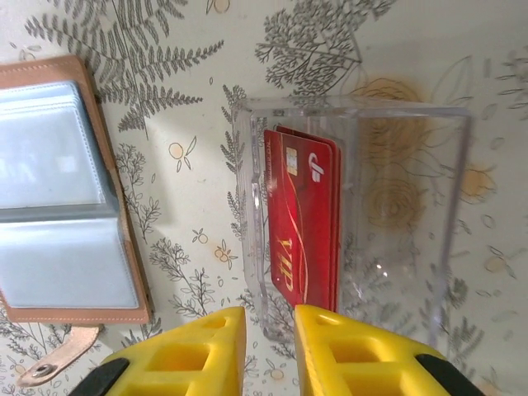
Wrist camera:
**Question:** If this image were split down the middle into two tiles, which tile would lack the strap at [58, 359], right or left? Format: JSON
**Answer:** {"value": "right"}

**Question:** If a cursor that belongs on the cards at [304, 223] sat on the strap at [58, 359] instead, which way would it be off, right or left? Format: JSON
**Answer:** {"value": "left"}

